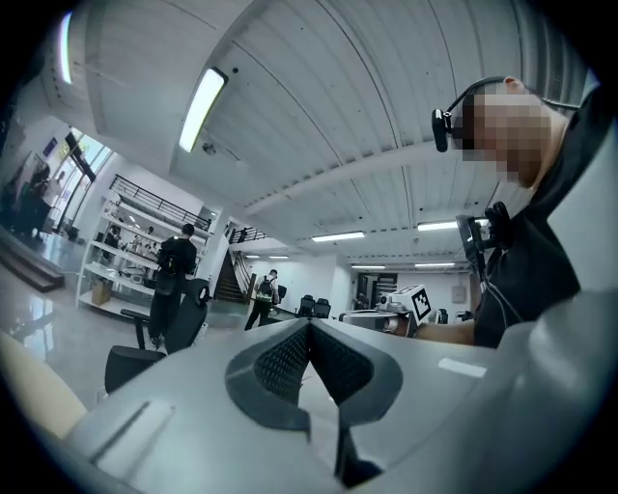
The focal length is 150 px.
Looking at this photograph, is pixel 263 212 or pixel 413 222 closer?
pixel 413 222

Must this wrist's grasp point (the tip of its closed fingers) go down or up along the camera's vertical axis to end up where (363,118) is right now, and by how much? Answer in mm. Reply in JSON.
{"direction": "up", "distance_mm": 1378}

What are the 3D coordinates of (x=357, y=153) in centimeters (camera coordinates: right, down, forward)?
(61.6, -116.9, 158.2)

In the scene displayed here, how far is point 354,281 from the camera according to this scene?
511.7 cm

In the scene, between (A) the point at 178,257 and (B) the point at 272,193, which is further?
(B) the point at 272,193

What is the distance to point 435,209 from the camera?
81.15 inches

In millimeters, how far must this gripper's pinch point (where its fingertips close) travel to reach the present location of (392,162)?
1894

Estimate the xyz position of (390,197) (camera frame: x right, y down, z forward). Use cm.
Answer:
(136.4, -83.3, 215.8)

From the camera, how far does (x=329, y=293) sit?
4.330 m

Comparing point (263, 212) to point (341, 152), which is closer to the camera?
point (341, 152)

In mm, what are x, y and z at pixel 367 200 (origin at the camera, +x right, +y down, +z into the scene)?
(1034, -828, 2379)

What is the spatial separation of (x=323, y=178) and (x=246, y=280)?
506.6 cm

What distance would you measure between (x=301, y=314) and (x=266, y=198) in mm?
3696

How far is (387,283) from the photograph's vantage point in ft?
15.184

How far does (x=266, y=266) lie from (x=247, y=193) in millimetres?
3343

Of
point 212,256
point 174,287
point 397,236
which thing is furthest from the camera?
point 397,236

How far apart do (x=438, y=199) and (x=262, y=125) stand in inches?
109.33

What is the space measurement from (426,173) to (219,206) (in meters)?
3.908

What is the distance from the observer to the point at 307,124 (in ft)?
4.400

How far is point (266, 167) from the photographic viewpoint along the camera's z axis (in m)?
2.070

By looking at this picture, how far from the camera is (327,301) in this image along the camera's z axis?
395.6 centimetres

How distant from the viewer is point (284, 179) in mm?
2290

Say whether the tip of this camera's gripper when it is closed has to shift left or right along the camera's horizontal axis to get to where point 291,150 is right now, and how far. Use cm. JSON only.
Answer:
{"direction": "left", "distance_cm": 23.5}

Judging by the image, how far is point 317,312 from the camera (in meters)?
3.908

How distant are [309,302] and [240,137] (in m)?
4.526

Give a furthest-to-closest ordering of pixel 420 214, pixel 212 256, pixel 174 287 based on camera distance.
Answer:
1. pixel 212 256
2. pixel 420 214
3. pixel 174 287

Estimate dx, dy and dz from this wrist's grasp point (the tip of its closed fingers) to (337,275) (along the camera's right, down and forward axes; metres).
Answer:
(0.926, 0.847, 4.446)
